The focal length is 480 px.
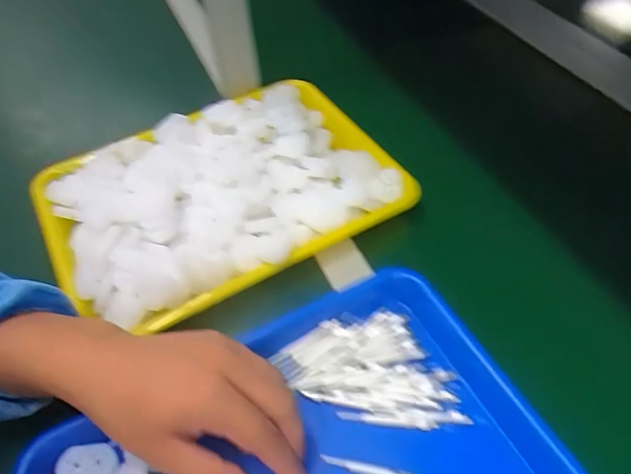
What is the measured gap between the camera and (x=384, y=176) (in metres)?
0.48

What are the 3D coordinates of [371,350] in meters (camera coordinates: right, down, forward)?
(0.043, 0.088, 0.371)

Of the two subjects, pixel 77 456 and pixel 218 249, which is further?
pixel 218 249

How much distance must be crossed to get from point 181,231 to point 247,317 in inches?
4.21

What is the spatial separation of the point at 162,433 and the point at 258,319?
0.395 feet

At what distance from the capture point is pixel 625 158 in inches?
27.05

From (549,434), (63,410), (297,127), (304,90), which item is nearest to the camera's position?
(549,434)

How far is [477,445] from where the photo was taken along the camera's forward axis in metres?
0.33

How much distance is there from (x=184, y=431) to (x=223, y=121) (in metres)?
0.33

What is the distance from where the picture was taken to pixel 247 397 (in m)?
0.29

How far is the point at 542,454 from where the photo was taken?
0.32 metres

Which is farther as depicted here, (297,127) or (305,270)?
(297,127)

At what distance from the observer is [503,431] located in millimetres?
333

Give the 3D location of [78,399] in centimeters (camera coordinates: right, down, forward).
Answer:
(-14.8, 10.2, 30.0)

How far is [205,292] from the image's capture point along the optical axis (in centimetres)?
40.4

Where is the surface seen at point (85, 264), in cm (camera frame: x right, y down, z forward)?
(-20.0, 2.4, 41.6)

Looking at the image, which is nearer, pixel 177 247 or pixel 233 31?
pixel 177 247

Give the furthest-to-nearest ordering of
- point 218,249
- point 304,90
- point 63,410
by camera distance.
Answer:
point 304,90 > point 218,249 > point 63,410

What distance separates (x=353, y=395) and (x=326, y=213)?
168 mm

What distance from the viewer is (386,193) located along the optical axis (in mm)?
471

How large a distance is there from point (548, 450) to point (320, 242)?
233mm

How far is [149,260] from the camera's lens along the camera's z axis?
41.5 cm

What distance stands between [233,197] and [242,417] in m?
0.22
